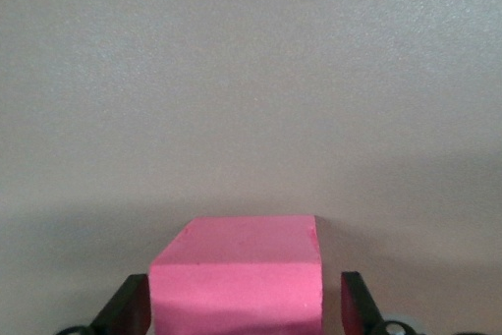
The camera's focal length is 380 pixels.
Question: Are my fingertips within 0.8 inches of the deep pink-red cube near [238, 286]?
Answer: no

